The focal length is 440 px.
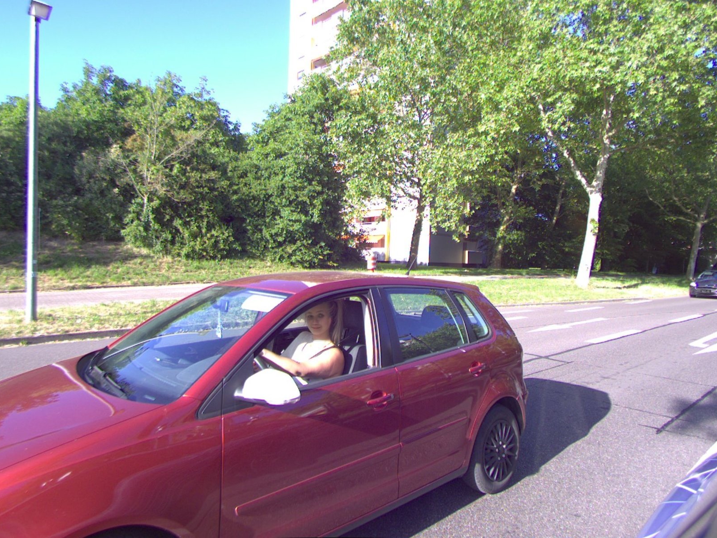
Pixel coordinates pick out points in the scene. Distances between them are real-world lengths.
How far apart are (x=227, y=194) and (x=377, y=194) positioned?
738 cm

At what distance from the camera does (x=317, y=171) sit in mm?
23264

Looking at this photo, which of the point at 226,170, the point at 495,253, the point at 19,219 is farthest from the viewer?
the point at 495,253

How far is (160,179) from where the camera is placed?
18.4m

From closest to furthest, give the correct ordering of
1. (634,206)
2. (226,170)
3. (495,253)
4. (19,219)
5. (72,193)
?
(19,219), (72,193), (226,170), (495,253), (634,206)

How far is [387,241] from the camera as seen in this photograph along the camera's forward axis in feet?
159

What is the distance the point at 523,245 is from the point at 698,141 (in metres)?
17.3

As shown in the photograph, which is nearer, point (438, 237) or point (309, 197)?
point (309, 197)

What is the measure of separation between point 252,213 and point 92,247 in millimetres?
7275

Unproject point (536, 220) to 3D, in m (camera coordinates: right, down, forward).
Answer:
(15.67, -4.14, 40.42)

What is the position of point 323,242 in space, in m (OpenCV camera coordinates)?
(-1.82, -1.28, 22.39)

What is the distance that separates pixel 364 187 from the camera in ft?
69.7

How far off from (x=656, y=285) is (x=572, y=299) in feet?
40.7

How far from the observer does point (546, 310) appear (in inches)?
596

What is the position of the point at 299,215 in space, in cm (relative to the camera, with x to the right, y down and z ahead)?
(-292, -251, 2162)

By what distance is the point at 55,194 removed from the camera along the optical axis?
17975 mm

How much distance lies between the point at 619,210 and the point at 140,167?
42.2 meters

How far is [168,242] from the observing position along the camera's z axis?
19012 millimetres

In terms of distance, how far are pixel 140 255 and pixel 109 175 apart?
4.07m

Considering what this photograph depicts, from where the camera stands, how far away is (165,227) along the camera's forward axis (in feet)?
62.9

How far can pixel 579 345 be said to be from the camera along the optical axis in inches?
356

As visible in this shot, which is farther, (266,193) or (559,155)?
(559,155)

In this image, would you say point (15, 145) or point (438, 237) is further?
point (438, 237)
